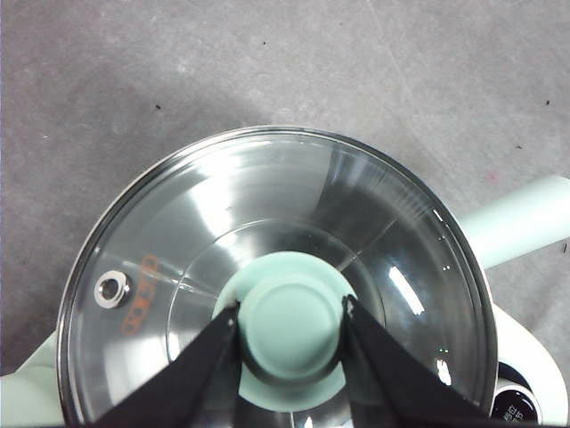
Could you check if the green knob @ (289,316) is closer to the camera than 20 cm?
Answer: yes
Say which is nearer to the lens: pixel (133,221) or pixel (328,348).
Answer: pixel (328,348)
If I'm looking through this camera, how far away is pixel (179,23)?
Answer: 34.1 cm
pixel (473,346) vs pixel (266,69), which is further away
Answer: pixel (266,69)
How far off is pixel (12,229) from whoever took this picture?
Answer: 29.1 cm
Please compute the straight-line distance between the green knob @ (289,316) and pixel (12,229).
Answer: 27.2 cm
